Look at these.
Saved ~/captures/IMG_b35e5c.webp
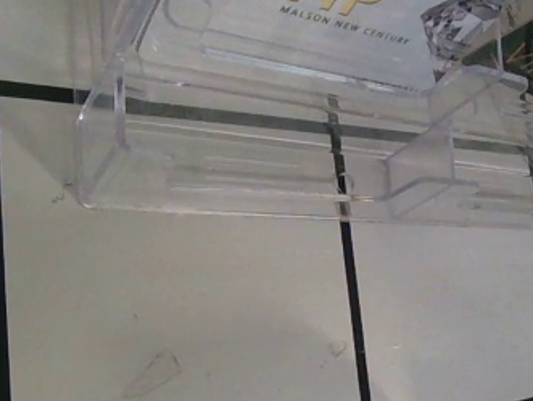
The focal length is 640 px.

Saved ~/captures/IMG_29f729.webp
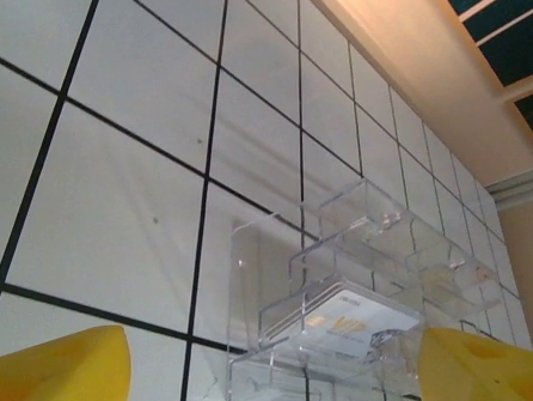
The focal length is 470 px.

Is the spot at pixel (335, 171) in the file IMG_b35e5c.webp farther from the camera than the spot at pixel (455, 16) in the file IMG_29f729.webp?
no

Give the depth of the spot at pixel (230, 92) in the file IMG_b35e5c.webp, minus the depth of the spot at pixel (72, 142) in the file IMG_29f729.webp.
-1.8 inches

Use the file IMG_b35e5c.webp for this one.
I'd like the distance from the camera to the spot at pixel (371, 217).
approximately 8.1 inches

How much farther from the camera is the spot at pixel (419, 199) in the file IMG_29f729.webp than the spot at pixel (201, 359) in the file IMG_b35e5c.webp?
16.5 inches

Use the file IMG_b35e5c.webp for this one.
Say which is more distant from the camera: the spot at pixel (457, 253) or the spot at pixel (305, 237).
the spot at pixel (457, 253)

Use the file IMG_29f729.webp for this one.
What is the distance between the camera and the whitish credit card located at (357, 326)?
approximately 10.7 inches

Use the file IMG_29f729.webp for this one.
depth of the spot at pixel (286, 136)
approximately 15.3 inches

